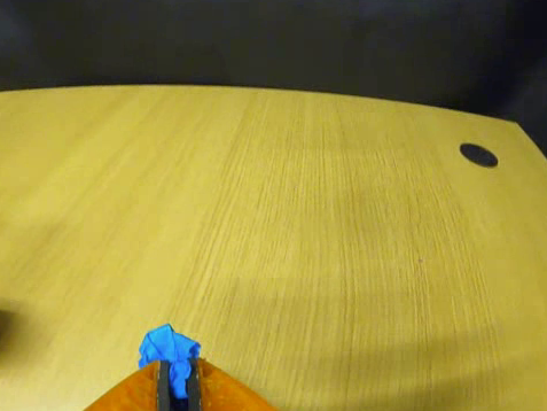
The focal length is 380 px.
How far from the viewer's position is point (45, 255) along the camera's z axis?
0.270m

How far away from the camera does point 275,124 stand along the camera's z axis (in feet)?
1.612

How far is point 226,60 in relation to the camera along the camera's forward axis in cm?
56.9

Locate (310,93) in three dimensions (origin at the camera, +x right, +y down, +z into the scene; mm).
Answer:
(68, -205, 594)

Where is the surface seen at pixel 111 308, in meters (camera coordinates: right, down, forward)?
(-0.111, 0.082, 0.237)

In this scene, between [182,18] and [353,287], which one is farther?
[182,18]

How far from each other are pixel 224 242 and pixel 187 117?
0.892ft

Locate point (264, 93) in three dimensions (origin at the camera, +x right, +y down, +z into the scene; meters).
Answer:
(-0.007, -0.203, 0.585)

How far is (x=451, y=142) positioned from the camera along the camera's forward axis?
1.623 ft

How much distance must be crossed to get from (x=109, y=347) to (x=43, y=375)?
5.1 cm

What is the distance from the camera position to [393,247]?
314 millimetres

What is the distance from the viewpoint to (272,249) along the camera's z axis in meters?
0.301

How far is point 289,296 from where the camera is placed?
0.263 metres

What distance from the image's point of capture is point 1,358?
185mm

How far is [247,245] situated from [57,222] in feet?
0.581

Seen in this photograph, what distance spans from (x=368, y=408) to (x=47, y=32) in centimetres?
76.3

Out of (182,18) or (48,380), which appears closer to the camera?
(48,380)

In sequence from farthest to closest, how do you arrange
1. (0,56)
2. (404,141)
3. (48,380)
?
(0,56)
(404,141)
(48,380)

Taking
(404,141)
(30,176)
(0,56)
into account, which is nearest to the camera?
(30,176)

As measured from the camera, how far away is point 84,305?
0.235 m

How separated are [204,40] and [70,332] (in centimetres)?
52.0

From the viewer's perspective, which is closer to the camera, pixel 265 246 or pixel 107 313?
pixel 107 313

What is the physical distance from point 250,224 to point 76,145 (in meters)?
0.273
